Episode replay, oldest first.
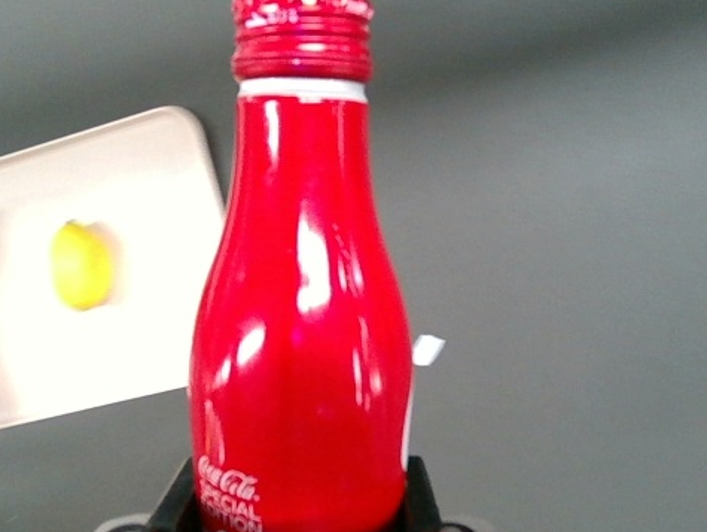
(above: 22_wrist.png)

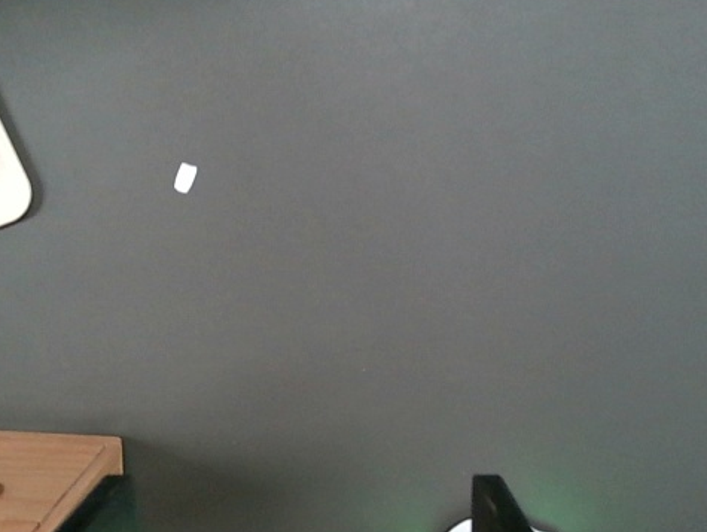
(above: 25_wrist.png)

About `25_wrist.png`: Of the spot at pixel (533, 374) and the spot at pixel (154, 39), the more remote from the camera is the spot at pixel (533, 374).
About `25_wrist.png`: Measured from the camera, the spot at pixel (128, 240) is 62.7 cm away.
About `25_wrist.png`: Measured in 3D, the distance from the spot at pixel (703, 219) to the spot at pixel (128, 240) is 65.1 cm.
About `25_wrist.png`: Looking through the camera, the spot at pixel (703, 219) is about 67.0 cm away.
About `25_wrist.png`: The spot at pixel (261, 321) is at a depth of 65.4 cm.
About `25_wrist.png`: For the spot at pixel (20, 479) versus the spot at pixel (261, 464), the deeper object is the spot at pixel (261, 464).
